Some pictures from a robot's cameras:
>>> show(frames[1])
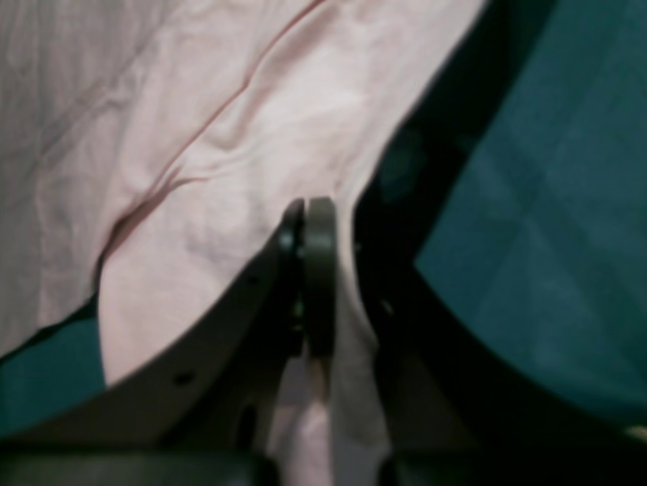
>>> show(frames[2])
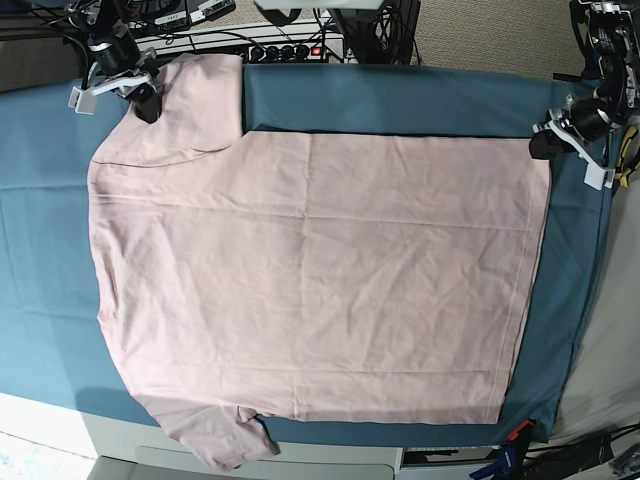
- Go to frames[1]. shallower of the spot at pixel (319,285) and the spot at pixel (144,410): spot at pixel (144,410)
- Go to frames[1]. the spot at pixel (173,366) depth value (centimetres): 6
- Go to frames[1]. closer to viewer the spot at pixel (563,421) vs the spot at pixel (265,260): spot at pixel (563,421)
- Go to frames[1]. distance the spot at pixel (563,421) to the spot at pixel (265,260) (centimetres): 6
